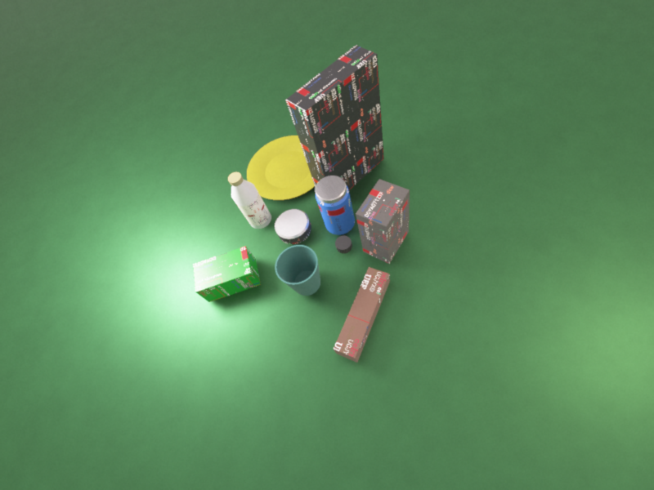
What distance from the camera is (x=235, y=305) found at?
812 millimetres

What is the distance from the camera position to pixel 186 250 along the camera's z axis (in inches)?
36.07

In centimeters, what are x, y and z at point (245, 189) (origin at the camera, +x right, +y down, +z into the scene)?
(-18.2, -12.5, 79.6)

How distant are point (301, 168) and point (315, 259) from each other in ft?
1.14

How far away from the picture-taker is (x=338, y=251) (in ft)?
2.71

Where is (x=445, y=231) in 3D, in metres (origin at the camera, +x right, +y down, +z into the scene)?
(0.268, -0.031, 0.807)

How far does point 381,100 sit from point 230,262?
25.79 inches

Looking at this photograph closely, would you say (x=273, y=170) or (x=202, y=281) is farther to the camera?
(x=273, y=170)

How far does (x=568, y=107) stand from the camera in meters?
0.92

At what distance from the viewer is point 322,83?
2.225 feet

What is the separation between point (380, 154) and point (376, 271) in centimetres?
33.9

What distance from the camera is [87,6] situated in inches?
70.58

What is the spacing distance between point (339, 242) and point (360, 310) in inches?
7.13

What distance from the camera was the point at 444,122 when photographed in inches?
38.13

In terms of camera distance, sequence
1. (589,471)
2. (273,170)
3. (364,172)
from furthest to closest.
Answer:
1. (273,170)
2. (364,172)
3. (589,471)

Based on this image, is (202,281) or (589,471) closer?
(589,471)

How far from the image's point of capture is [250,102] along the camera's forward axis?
3.833 feet

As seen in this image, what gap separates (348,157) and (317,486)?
66.0 centimetres

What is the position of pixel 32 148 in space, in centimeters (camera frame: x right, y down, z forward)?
(-105.2, -34.6, 127.0)

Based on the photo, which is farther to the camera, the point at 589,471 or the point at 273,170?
the point at 273,170

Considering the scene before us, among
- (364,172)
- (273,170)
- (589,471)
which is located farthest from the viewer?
(273,170)

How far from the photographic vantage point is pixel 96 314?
87.1 centimetres

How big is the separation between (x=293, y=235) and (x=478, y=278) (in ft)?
1.36
